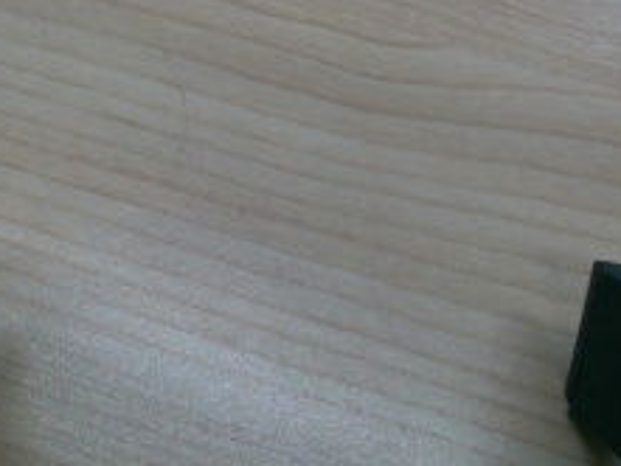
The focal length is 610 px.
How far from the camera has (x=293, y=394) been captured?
125mm

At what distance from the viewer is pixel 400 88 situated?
16.5cm

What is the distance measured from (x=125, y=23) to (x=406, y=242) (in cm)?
9.7

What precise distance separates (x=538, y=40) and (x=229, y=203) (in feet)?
0.325

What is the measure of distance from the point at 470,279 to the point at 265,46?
0.081 m

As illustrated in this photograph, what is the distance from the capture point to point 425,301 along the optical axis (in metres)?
0.138

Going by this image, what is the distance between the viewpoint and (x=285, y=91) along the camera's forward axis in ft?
0.525

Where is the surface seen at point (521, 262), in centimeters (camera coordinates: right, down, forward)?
(4.6, 0.7, 14.5)

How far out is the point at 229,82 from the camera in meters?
0.159

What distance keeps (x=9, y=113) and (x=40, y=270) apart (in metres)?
0.046

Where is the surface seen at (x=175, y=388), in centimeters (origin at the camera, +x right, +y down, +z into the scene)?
(-2.8, 3.2, 12.2)

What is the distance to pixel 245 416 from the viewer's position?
0.398 ft

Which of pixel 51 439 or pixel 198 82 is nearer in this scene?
pixel 51 439

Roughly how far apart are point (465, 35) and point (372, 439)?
11.3 cm

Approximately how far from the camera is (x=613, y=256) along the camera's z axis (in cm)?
14.9

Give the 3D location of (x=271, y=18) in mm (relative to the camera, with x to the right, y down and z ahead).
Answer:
(-11, -60, 172)

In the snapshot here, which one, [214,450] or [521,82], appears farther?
[521,82]

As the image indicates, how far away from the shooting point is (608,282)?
9.2 centimetres

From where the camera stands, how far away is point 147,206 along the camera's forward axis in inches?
5.52

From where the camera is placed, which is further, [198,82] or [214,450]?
[198,82]

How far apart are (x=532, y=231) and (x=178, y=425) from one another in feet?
0.299
